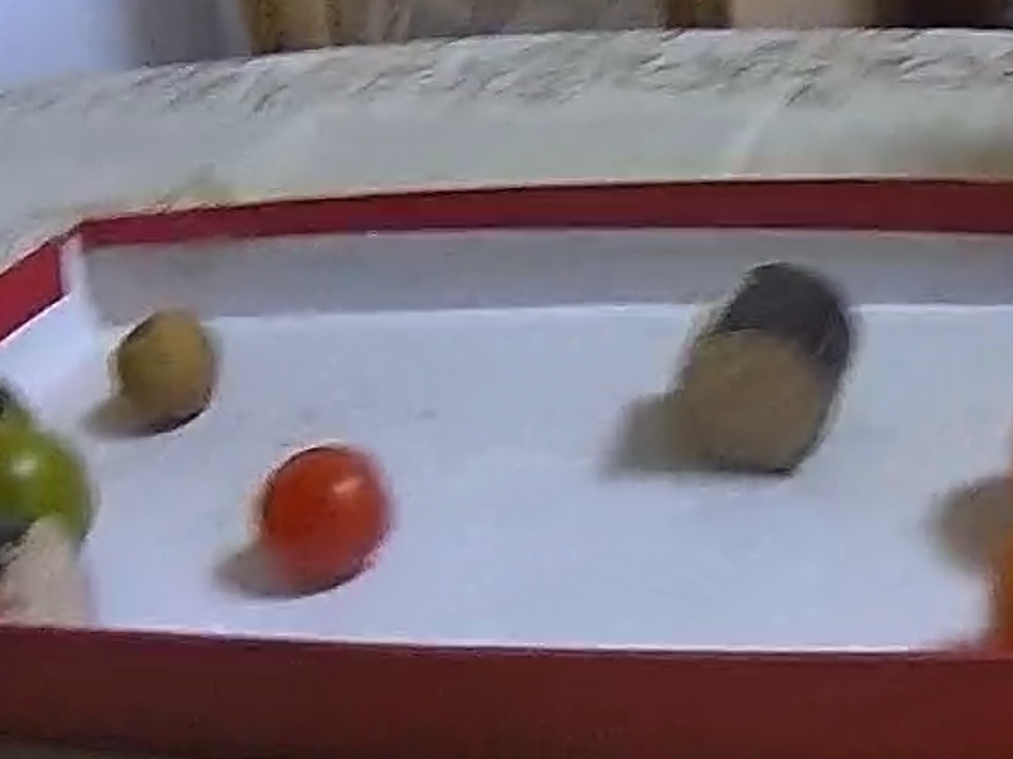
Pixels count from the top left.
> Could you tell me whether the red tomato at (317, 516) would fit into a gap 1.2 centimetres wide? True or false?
false
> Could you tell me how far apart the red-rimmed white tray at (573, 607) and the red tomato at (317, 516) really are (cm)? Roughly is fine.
around 5 centimetres
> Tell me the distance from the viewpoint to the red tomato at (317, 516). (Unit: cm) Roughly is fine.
around 26 centimetres
